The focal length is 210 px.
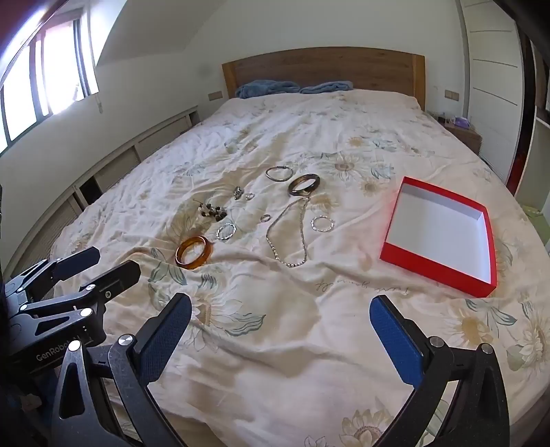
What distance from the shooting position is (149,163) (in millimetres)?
873

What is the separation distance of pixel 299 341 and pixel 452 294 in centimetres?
22.6

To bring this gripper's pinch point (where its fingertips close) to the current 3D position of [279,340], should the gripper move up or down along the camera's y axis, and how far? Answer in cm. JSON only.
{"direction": "down", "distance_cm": 8.7}

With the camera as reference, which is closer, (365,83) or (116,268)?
(116,268)

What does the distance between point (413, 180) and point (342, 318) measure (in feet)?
1.050

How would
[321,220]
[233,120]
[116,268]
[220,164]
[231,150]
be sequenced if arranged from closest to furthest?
[116,268]
[321,220]
[220,164]
[231,150]
[233,120]

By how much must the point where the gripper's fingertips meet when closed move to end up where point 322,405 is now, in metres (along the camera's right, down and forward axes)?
(0.041, 0.132, 0.026)

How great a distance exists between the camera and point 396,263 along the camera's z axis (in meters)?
0.278

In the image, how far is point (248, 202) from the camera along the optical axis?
46.7cm

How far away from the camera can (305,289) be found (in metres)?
0.288

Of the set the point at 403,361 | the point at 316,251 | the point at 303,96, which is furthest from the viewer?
the point at 303,96

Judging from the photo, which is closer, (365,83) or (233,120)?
(233,120)

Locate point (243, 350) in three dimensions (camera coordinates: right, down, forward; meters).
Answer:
(-0.041, 0.133, 0.216)

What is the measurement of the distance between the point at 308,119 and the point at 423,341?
101.7cm

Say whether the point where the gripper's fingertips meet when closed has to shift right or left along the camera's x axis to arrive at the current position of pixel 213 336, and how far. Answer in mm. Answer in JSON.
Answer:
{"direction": "left", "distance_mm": 83}

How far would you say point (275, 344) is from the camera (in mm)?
218

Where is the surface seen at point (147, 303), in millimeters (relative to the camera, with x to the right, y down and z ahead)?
(-207, 108, 272)

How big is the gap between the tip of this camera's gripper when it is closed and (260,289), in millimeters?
160

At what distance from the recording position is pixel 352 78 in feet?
4.506

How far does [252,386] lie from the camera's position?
0.186 metres

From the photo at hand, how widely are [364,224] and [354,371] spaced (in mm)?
249

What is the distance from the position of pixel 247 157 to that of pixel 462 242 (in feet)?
1.868

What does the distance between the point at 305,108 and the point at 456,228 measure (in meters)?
1.077

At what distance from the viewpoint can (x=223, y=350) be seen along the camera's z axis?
22.0 centimetres

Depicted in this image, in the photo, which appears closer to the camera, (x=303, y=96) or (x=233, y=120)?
(x=233, y=120)

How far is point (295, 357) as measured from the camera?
0.203 metres

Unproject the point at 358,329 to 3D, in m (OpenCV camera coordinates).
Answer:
(0.091, 0.110, 0.216)
